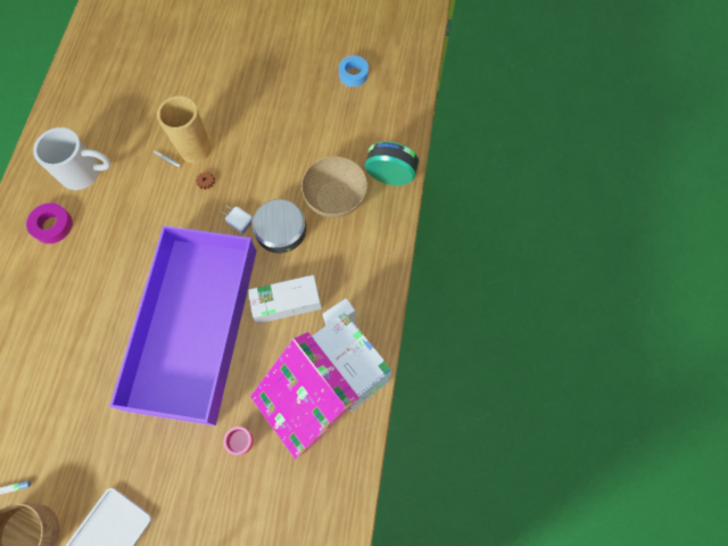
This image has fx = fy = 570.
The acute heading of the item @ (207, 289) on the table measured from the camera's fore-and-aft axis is 9°.
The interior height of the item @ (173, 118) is 10.2 centimeters.
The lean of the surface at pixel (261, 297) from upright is 90°.
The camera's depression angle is 70°.
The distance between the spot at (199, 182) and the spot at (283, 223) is 17.5 centimeters.
